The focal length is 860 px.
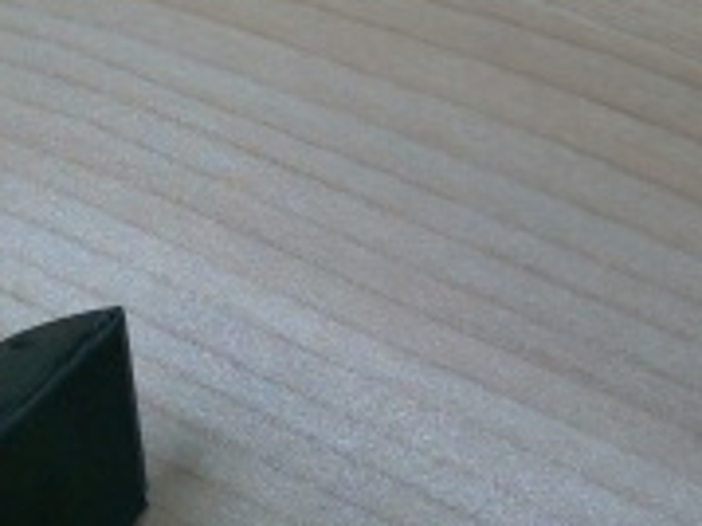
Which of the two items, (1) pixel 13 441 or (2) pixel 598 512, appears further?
(2) pixel 598 512

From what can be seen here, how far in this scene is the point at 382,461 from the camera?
0.100m

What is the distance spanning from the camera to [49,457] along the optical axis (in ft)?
0.241

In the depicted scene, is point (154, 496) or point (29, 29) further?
point (29, 29)

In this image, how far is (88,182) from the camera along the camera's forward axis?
0.404 feet

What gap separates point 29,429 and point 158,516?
3.4cm

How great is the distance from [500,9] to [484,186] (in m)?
0.032

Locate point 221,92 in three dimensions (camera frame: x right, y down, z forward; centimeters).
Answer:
(-1.8, -2.5, 12.8)

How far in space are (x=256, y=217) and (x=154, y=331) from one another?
0.020 m

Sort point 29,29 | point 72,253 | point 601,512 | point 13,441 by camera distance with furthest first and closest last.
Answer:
point 29,29 > point 72,253 > point 601,512 > point 13,441

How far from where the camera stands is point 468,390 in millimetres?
102

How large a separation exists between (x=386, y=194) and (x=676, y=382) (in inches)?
1.79

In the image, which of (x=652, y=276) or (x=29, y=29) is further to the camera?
(x=29, y=29)

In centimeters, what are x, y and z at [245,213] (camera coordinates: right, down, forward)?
(-1.4, -0.7, 11.8)

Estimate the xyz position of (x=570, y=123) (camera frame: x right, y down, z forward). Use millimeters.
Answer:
(31, -20, 119)

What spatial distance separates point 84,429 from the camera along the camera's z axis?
78 mm

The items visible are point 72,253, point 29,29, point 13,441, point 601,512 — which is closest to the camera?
point 13,441

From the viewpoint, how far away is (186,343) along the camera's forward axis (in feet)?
0.360

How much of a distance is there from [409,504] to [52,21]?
0.303 feet

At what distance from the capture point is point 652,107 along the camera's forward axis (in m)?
0.118

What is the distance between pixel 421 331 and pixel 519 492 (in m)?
0.023

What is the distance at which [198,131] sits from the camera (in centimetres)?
12.5

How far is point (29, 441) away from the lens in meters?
0.071
